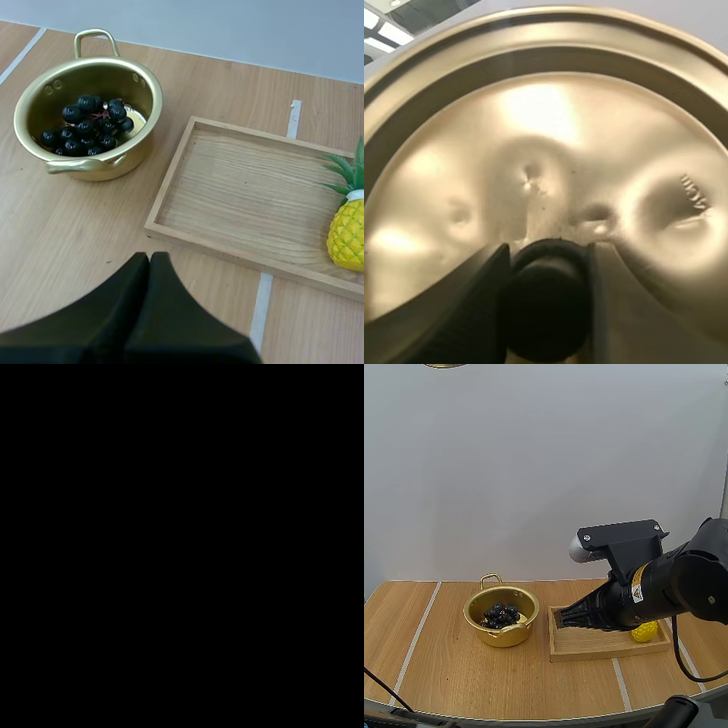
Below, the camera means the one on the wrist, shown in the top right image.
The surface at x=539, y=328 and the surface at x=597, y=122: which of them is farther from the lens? the surface at x=597, y=122
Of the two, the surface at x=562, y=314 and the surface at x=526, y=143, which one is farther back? the surface at x=526, y=143
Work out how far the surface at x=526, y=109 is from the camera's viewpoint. 14.2 centimeters
